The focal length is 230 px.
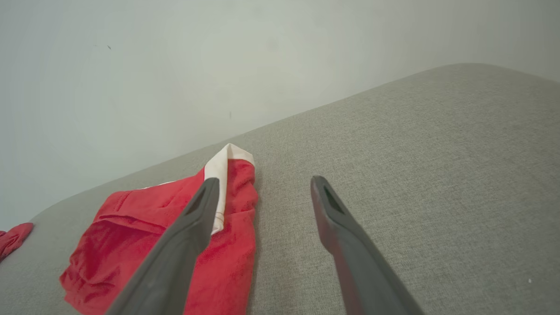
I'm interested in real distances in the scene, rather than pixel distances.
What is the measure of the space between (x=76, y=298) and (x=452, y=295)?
283 mm

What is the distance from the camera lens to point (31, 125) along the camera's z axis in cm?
59.2

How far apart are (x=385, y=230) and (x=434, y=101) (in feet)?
0.718

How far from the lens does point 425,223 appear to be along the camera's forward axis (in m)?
0.169

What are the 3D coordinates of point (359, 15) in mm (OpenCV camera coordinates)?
(164, -295, 501)

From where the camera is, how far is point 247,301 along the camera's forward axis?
162 mm

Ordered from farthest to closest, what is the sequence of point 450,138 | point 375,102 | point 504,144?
point 375,102 → point 450,138 → point 504,144

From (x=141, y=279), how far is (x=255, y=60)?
542 millimetres

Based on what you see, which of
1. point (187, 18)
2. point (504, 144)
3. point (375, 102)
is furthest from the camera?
point (187, 18)

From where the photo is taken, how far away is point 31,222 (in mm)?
476

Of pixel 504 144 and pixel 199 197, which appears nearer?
pixel 199 197

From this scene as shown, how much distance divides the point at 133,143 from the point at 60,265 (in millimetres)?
416

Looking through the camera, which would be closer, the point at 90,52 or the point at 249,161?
the point at 249,161

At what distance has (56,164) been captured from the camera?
650mm

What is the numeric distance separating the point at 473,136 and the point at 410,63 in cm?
39.1

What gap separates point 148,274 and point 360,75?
0.590m

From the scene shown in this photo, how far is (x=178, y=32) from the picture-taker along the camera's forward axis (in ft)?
1.662

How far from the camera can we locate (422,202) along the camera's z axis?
183mm

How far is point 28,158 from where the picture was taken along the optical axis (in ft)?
2.093

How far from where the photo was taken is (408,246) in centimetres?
15.9

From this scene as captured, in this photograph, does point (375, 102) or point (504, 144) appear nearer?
point (504, 144)

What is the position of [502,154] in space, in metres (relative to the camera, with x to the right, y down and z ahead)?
(0.193, -0.003, 0.197)

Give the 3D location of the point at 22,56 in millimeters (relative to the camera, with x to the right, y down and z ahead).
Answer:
(-616, -244, 515)
